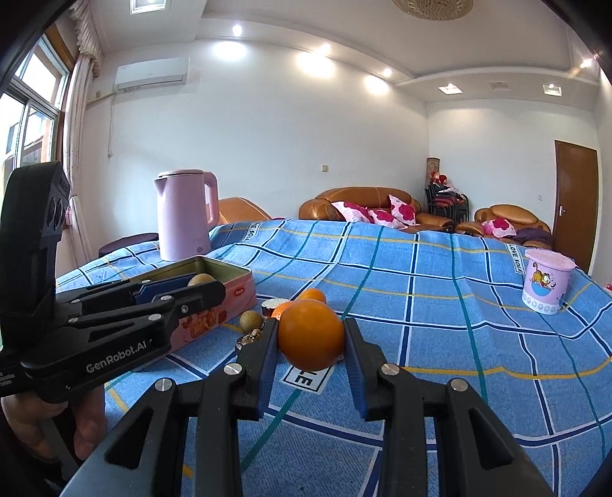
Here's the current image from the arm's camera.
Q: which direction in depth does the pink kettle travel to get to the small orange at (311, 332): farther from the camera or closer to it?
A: Closer.
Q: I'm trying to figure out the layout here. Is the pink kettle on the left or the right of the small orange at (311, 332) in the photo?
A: Left.
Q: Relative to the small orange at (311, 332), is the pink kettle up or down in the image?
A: Up.
